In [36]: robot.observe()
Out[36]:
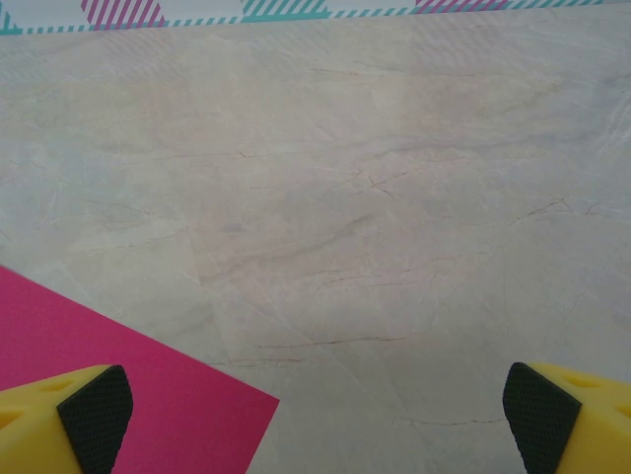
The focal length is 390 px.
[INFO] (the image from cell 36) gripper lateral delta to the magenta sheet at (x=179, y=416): 54 millimeters to the left
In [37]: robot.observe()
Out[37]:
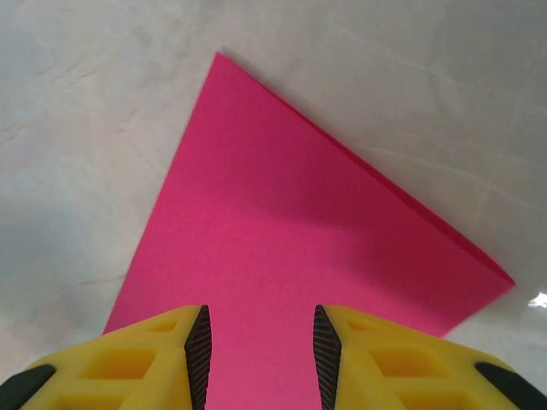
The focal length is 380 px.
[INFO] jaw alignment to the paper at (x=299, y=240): 12 millimeters to the right, then 6 millimeters up
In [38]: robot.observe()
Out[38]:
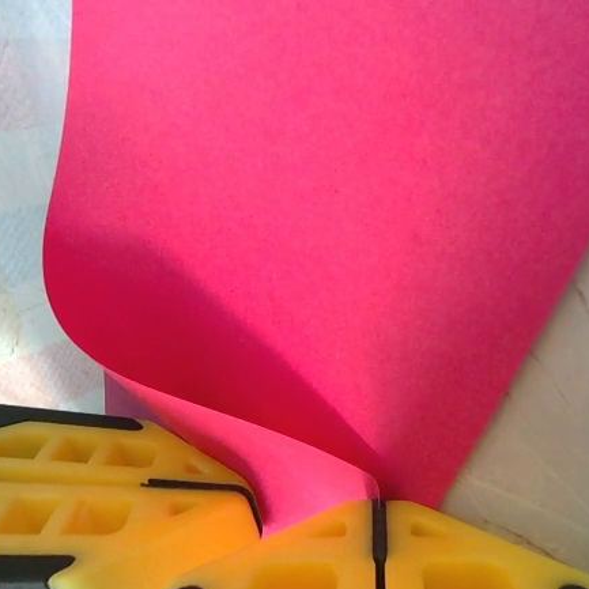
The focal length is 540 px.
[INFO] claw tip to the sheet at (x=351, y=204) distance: 56 millimeters
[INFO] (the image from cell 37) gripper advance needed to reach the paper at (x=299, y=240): 27 millimeters
